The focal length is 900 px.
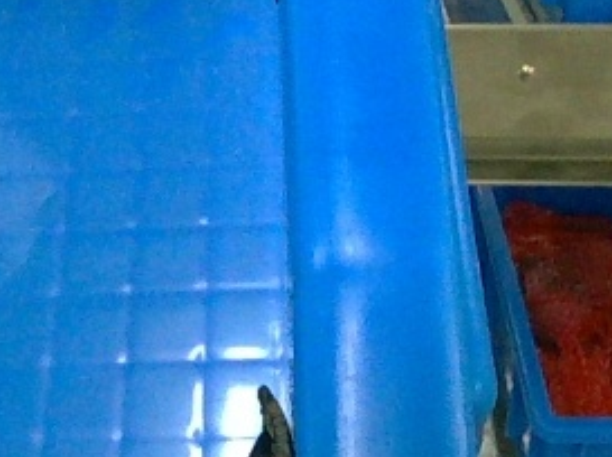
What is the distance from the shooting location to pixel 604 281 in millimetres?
1092

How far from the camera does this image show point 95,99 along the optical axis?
28.1 centimetres

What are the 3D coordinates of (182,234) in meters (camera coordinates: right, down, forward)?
(-0.037, 0.002, 0.265)

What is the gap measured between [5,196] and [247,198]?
0.239 ft

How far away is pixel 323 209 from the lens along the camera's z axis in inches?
3.45

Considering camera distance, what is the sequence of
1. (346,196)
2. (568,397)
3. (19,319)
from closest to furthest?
(346,196) < (19,319) < (568,397)

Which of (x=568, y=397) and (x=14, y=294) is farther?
(x=568, y=397)

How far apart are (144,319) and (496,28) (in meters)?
0.335

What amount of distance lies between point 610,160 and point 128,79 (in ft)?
1.211

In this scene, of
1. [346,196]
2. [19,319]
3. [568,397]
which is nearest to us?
[346,196]

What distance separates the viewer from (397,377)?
8.1 cm

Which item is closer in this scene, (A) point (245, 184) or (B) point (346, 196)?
(B) point (346, 196)

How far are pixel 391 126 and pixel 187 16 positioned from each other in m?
0.219

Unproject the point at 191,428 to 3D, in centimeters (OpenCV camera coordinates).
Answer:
(-3.1, 5.3, 23.8)

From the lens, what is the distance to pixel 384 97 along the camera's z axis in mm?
94

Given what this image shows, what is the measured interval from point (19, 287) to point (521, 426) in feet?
2.502

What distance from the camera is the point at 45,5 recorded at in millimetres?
297

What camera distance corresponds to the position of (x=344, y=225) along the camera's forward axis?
3.42 inches

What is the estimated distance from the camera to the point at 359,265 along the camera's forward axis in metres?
0.085

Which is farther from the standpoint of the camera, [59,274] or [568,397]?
[568,397]

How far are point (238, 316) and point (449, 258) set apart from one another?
0.174 metres

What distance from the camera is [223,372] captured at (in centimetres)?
24.6

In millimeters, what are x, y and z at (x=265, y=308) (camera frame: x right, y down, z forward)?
(-12, 23, 257)
